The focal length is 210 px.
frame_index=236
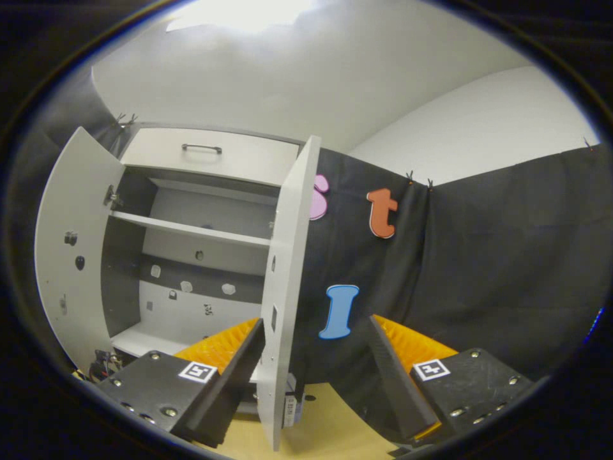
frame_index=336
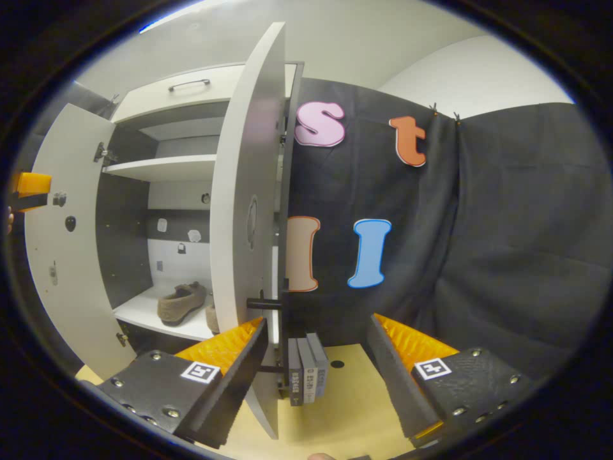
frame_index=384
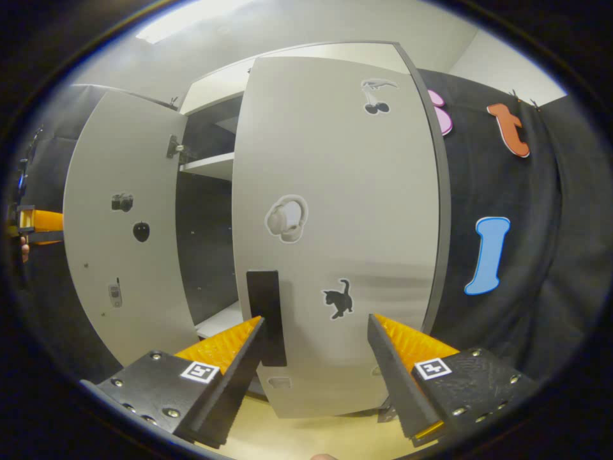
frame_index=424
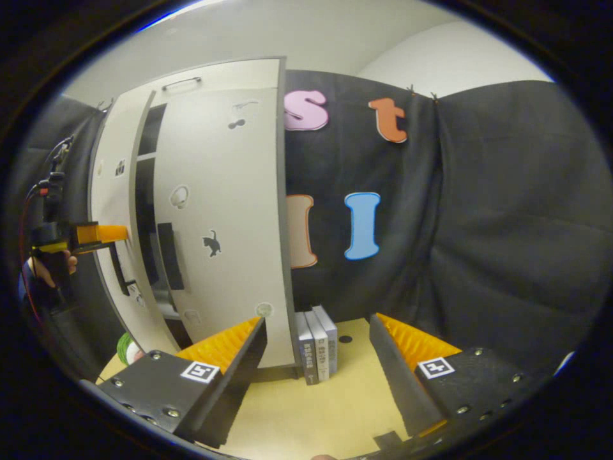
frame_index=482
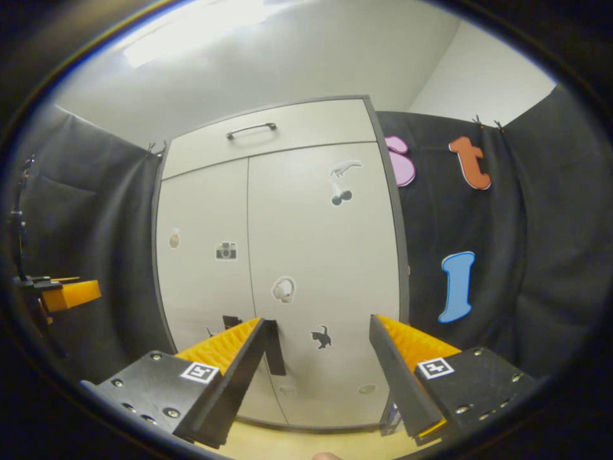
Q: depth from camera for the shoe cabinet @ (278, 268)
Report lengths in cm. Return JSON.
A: {"estimate_cm": 35.2}
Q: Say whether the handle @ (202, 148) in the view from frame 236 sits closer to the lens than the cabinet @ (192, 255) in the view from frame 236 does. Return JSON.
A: {"estimate": true}
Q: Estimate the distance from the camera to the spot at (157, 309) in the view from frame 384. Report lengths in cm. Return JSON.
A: {"estimate_cm": 31.1}
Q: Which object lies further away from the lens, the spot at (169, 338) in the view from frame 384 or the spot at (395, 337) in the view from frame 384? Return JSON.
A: {"estimate": "spot at (169, 338) in the view from frame 384"}
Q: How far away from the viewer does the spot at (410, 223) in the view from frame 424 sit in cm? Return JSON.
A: {"estimate_cm": 80.9}
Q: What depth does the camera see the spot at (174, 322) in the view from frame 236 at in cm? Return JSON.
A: {"estimate_cm": 57.2}
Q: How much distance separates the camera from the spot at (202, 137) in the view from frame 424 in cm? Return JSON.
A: {"estimate_cm": 36.7}
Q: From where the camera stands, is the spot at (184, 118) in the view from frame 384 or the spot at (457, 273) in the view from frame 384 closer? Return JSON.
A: {"estimate": "spot at (184, 118) in the view from frame 384"}
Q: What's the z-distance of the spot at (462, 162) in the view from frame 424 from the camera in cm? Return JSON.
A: {"estimate_cm": 66.2}
